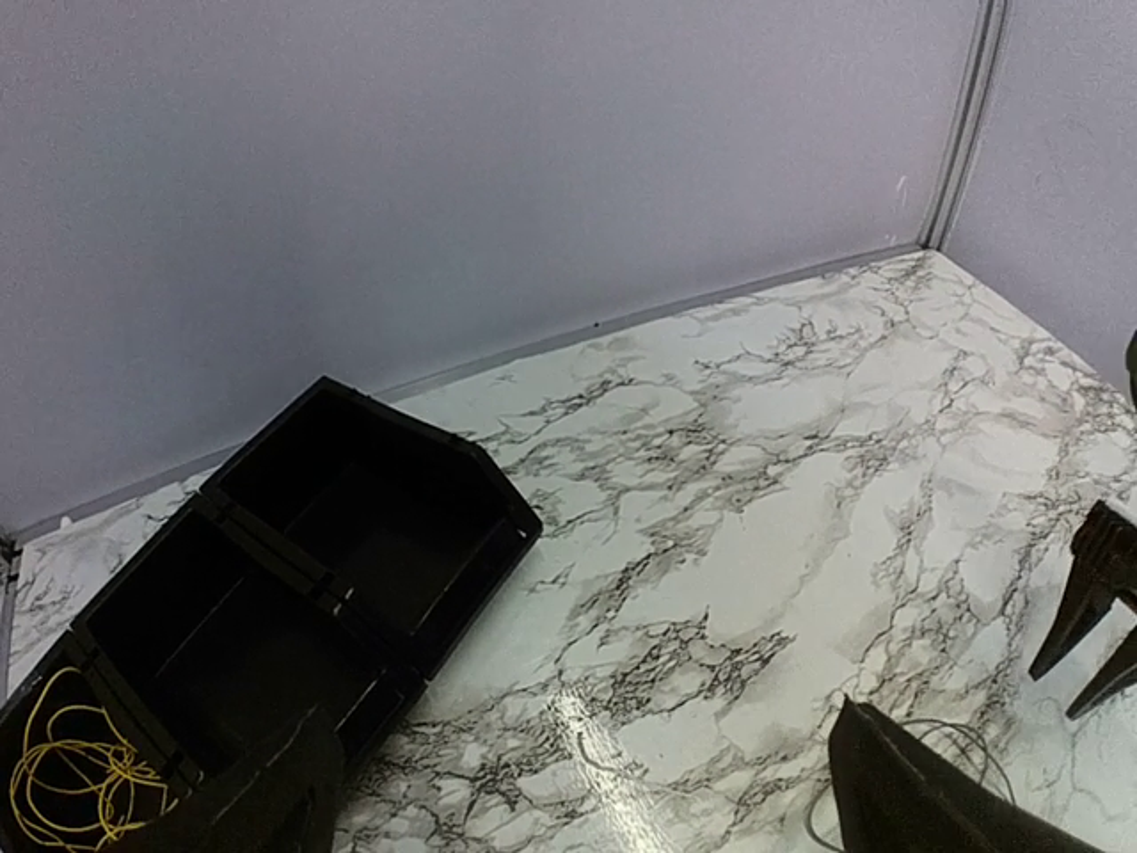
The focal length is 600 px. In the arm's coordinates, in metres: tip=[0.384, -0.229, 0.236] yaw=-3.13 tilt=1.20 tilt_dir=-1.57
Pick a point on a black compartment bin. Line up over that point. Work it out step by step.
Black compartment bin: at (400, 519)
Spot straight below the gripper: below the picture
Gap right in the picture: about -0.125 m
Gap up in the picture: about 0.215 m
Picture right, in the arm's axes = (cos(yaw), sin(yaw)) = (cos(-3.13), sin(-3.13)) = (-1.000, -0.012)
Picture up, in the arm's axes = (-sin(yaw), cos(yaw)) = (0.012, -1.000)
Move = gap right * picture right + gap up * picture up = -0.125 * (-1.000, -0.012) + 0.215 * (0.012, -1.000) = (0.128, -0.213) m
Target = tip + move = (0.384, -0.229) + (0.128, -0.213) = (0.512, -0.442) m
Length of the move = sqrt(0.128^2 + (-0.213)^2) = 0.249 m
Lined up before the move (within 0.02 m)? 0.249 >= 0.02, so no
